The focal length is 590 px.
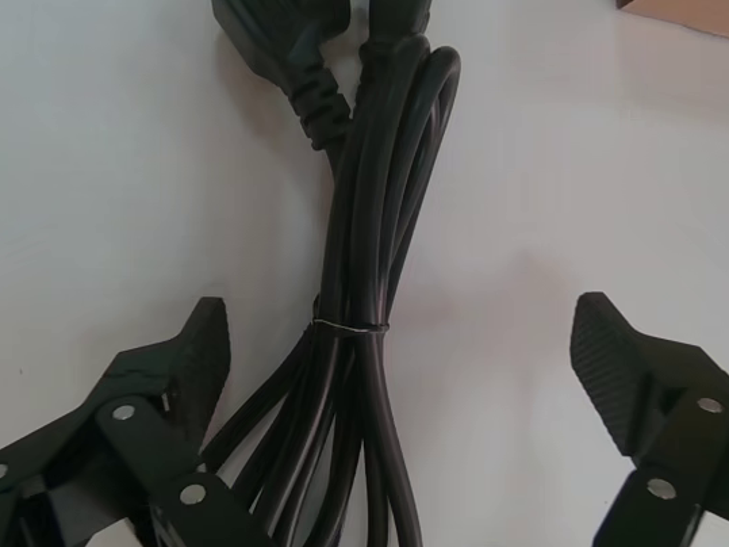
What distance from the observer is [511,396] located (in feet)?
0.58

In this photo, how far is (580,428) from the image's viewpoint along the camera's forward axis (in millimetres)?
185

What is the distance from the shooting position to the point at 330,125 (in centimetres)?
14.4

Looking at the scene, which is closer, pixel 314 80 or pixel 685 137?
pixel 314 80

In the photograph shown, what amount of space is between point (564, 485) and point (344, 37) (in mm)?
149

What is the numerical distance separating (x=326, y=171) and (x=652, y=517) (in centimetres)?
11.5

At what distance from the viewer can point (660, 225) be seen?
0.20 metres

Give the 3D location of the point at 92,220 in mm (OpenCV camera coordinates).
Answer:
(-66, -13, 143)

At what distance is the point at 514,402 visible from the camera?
177 millimetres

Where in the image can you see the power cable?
(375, 197)

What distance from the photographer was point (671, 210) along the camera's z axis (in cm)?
19.8

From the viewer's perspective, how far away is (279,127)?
158 millimetres

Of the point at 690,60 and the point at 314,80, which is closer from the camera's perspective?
the point at 314,80

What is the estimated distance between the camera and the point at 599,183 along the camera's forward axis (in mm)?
189

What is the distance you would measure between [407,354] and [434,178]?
5.1 centimetres

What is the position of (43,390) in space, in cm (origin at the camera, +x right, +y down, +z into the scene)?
(-7.6, 2.8, 13.9)
